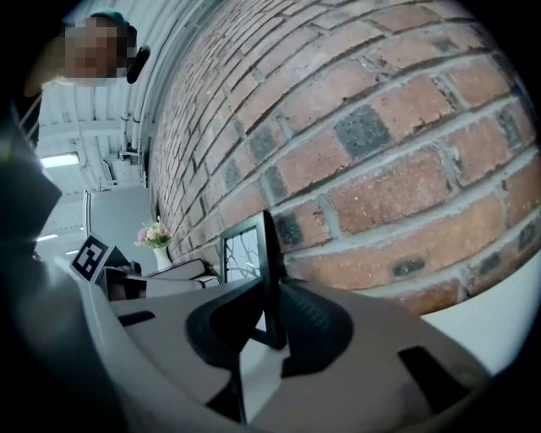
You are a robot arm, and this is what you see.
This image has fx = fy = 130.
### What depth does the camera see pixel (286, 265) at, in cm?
15.8 centimetres

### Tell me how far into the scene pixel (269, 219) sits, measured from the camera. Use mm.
155 millimetres

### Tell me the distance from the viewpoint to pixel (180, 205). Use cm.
41.4 centimetres

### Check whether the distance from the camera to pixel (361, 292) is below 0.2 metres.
yes

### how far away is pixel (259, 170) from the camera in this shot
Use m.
0.165 metres

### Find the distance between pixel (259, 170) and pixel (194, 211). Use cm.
25.9 centimetres

